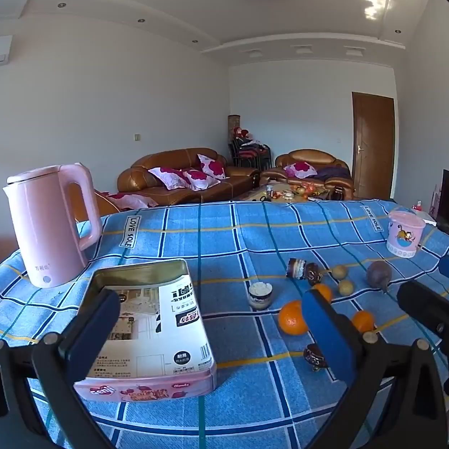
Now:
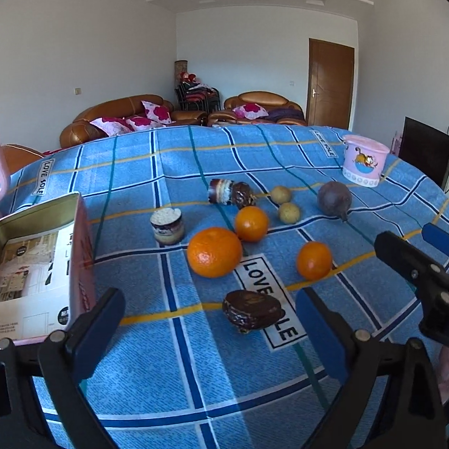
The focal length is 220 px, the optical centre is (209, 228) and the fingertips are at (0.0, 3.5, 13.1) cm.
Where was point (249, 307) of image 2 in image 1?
[322, 354]
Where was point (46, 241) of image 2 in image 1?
[147, 294]
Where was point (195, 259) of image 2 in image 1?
[286, 322]
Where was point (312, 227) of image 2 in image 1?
[361, 298]
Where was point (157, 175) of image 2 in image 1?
[240, 248]
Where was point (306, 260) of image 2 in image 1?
[357, 323]
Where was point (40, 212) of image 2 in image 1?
[144, 269]
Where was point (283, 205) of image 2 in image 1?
[341, 281]
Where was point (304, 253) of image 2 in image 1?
[355, 319]
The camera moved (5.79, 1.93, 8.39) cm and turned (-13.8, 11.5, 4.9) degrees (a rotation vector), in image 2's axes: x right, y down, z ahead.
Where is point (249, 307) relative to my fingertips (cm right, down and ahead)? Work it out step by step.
Same point in image 1: (322, 354)
Lens distortion: too large to triangulate
Estimated depth ≈ 13.5 cm
Right of the camera ≈ 2.6 cm
Down from the camera ≈ 5.2 cm
Offset = (right, down, depth) − fingertips = (2.6, 5.2, 13.5) − (0.0, 3.5, 13.1) = (2.6, 1.7, 0.4) cm
If I closed now, would that point be between the fingertips? maybe
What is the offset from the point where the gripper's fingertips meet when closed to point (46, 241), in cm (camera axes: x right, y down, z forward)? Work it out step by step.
Same point in image 1: (147, 294)
Lens distortion: too large to triangulate
Estimated depth ≈ 22.6 cm
Right of the camera ≈ -21.1 cm
Down from the camera ≈ 1.7 cm
Offset = (right, down, depth) − fingertips = (-21.1, 1.7, 22.6) − (0.0, 3.5, 13.1) = (-21.1, -1.8, 9.5) cm
If I closed now, would that point be between the fingertips? no
